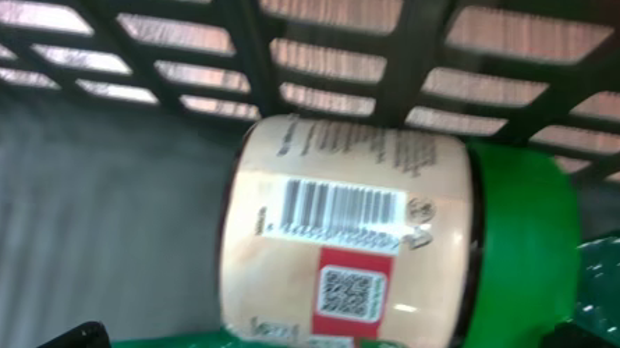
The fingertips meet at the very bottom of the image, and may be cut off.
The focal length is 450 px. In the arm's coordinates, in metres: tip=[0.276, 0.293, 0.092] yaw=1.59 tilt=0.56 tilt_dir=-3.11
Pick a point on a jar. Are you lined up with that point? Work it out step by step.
Jar: pixel (332, 237)
Going straight down, the gripper lands at: (329, 334)
Gap right in the picture ≈ 0.000 m
Gap up in the picture ≈ 0.023 m
Picture right, in the arm's axes = (cos(yaw), sin(yaw)) = (cos(1.59), sin(1.59)) = (-0.019, 1.000)
Picture up, in the arm's axes = (-sin(yaw), cos(yaw)) = (-1.000, -0.019)
Move = gap right × picture right + gap up × picture up = 0.000 × (-0.019, 1.000) + 0.023 × (-1.000, -0.019) = (-0.023, 0.000) m
Target = tip + move = (0.276, 0.293) + (-0.023, 0.000) = (0.253, 0.293) m
Distance to move = √((-0.023)² + 0.000²) = 0.023 m
Lined up (within 0.02 m)? 0.023 ≥ 0.02, so no
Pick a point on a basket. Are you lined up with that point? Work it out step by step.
Basket: pixel (346, 6)
Going straight down, the gripper lands at: (329, 334)
Gap right in the picture ≈ 0.002 m
Gap up in the picture ≈ 0.065 m
Picture right, in the arm's axes = (cos(yaw), sin(yaw)) = (cos(1.59), sin(1.59)) = (-0.019, 1.000)
Picture up, in the arm's axes = (-sin(yaw), cos(yaw)) = (-1.000, -0.019)
Move = gap right × picture right + gap up × picture up = 0.002 × (-0.019, 1.000) + 0.065 × (-1.000, -0.019) = (-0.065, 0.001) m
Target = tip + move = (0.276, 0.293) + (-0.065, 0.001) = (0.211, 0.294) m
Distance to move = √((-0.065)² + 0.001²) = 0.065 m
Lined up (within 0.02 m)? 0.065 ≥ 0.02, so no
